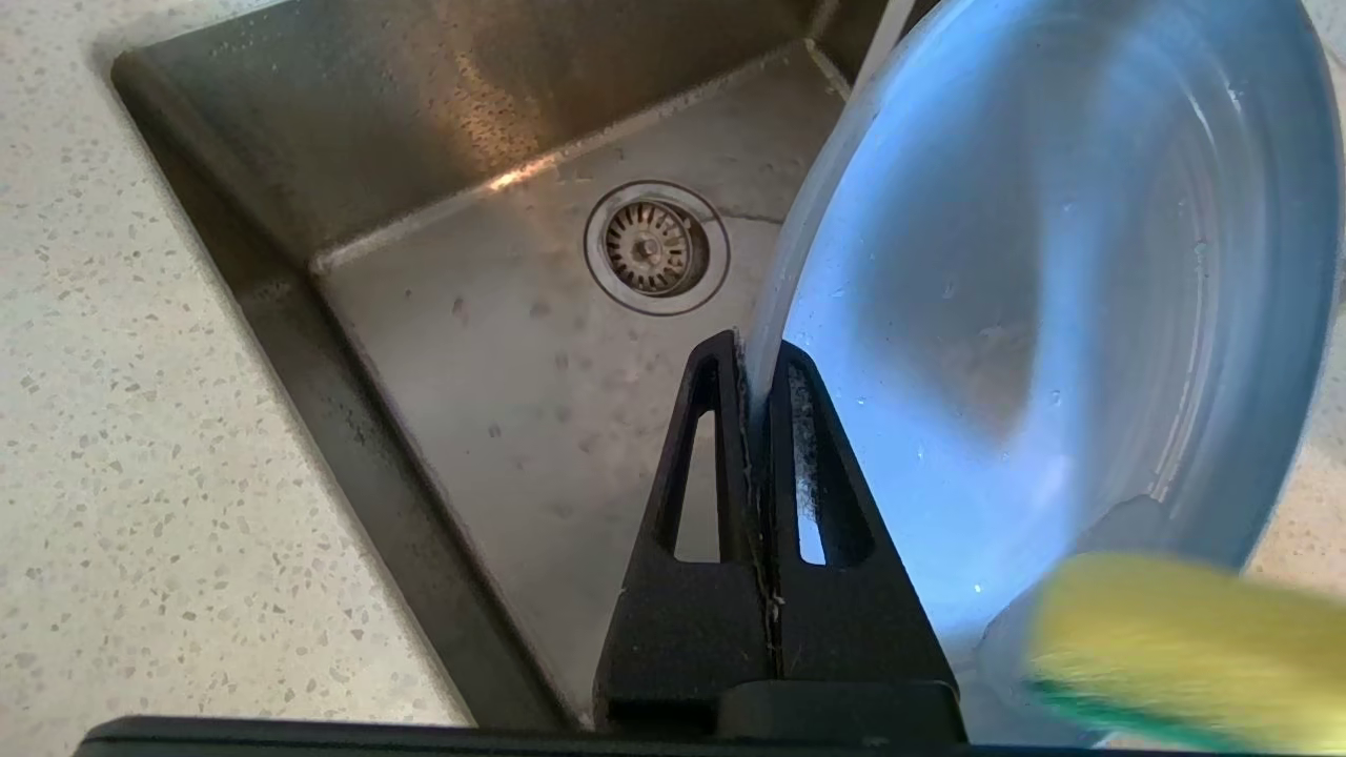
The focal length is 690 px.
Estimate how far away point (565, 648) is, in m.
0.448
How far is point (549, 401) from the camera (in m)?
0.484
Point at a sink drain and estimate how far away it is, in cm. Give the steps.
Pixel: (656, 243)
Endpoints: (585, 248), (728, 248)
Span in the image = 728 − 585 = 143 px
Physical span ≈ 11.3 cm
Depth = focal length × physical span / span in the image = 690 × 11.3 / 143 = 54.5 cm
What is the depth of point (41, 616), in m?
0.214
